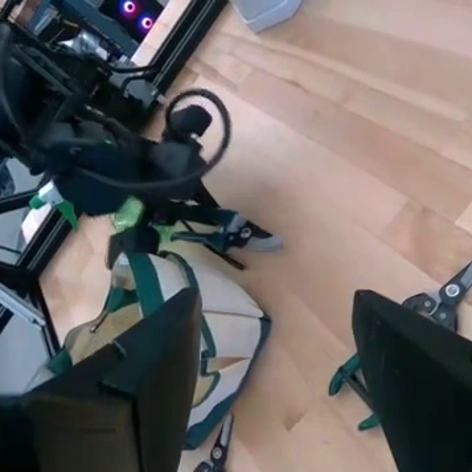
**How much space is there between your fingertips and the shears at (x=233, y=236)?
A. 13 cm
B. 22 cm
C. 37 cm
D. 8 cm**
C.

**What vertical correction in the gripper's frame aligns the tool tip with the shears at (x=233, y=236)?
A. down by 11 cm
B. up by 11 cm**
A.

